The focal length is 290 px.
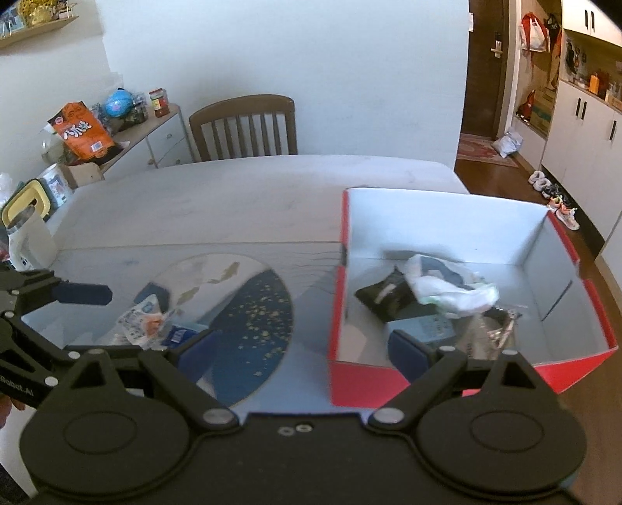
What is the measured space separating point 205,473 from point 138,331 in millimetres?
317

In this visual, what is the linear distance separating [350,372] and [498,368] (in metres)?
0.140

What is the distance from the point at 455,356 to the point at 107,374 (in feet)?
0.354

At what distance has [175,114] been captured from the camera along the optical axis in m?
1.066

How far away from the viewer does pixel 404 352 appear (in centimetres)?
10.5

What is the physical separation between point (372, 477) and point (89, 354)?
0.088 meters

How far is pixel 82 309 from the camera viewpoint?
29.6 centimetres

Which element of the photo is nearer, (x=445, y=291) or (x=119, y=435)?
(x=119, y=435)

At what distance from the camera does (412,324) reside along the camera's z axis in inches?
11.35

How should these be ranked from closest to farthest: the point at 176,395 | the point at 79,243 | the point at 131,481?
1. the point at 131,481
2. the point at 176,395
3. the point at 79,243

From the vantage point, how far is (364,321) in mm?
321

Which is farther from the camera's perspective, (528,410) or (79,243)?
(79,243)

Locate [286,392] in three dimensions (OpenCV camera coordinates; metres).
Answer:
(-0.028, 0.121, 0.265)

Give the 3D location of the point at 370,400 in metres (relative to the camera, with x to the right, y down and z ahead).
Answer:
(0.049, 0.117, 0.235)

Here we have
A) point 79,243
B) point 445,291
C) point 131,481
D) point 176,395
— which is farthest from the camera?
point 79,243

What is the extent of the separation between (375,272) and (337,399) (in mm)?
189

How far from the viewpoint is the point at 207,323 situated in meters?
0.315

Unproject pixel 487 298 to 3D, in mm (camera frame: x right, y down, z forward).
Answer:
(169, 29, 246)

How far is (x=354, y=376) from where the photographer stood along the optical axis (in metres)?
0.204

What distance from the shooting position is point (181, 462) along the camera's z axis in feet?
0.133

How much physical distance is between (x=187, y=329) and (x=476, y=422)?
313mm

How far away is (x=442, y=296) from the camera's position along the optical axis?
0.834 feet

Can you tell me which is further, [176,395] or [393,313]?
[393,313]
